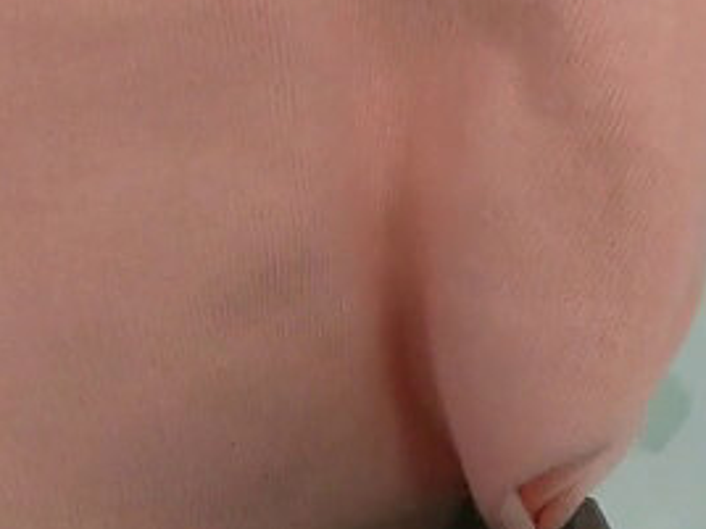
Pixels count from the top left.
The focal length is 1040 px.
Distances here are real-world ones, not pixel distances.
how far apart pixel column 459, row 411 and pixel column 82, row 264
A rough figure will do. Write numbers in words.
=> five centimetres
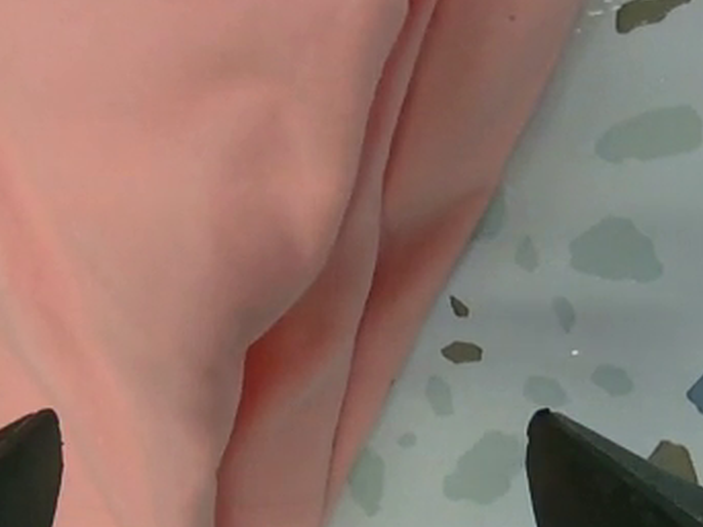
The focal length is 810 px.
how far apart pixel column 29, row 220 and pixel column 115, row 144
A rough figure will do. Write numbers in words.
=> four centimetres
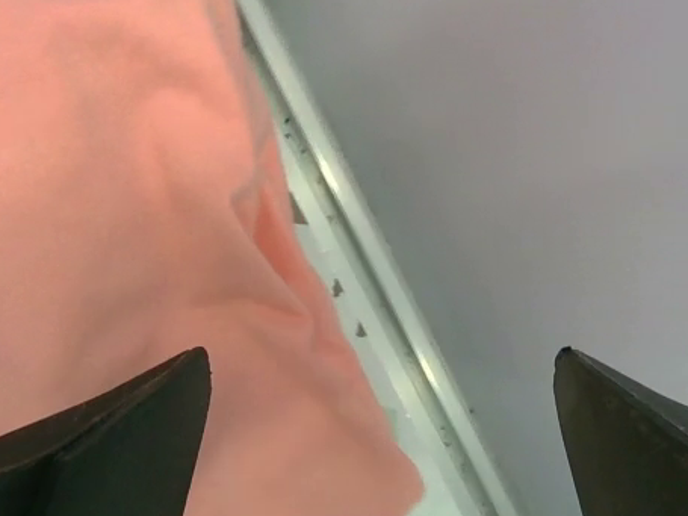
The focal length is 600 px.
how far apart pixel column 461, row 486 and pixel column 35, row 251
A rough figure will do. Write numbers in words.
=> twenty centimetres
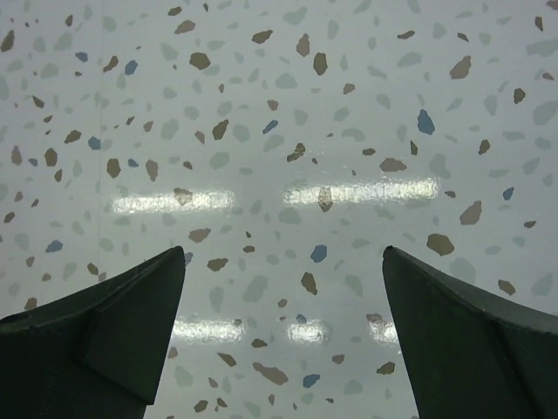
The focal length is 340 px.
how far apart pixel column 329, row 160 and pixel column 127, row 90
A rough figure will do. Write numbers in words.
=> twenty-one centimetres
